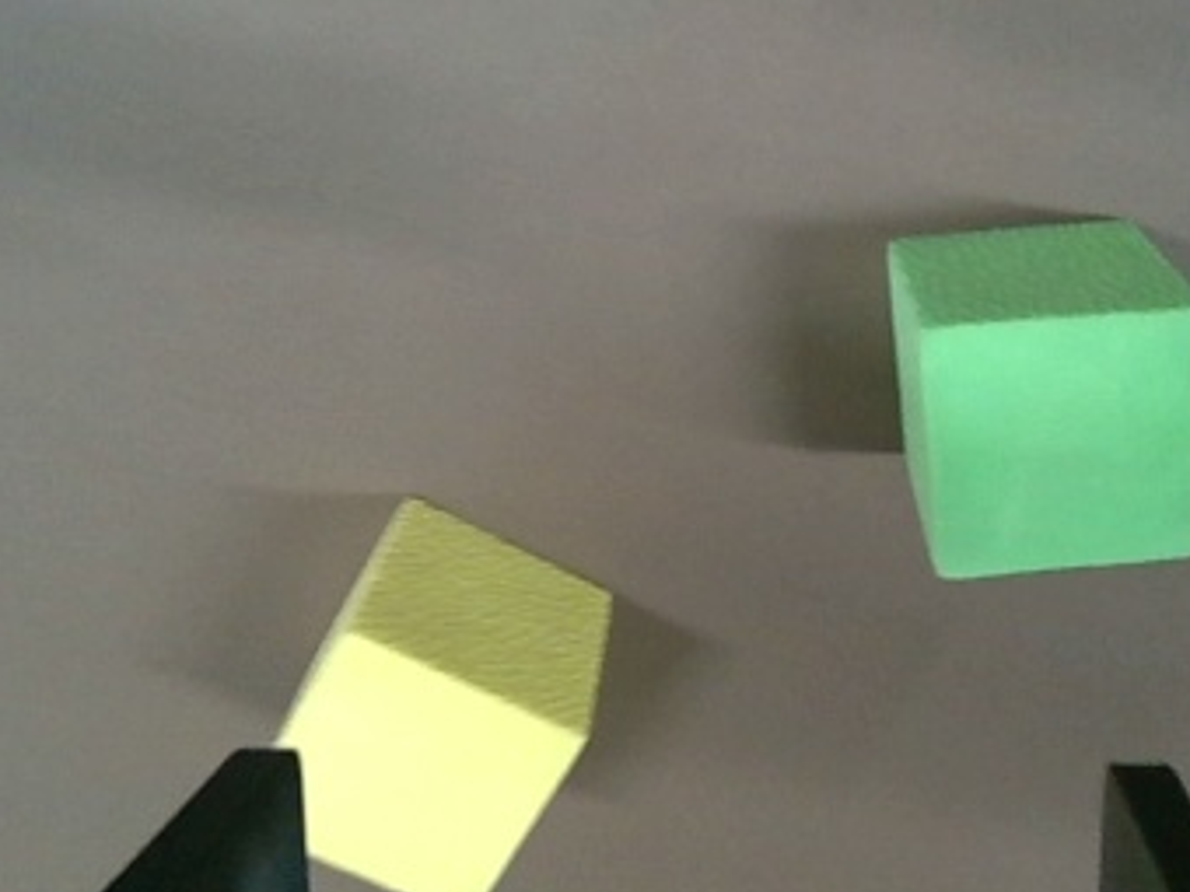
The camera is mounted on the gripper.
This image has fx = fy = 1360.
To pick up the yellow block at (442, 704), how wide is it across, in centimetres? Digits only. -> 6.3
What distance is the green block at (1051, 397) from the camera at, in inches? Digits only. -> 10.9
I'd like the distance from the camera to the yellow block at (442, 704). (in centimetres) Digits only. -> 30.4
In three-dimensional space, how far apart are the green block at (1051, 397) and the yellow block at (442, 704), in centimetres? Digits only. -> 15.1
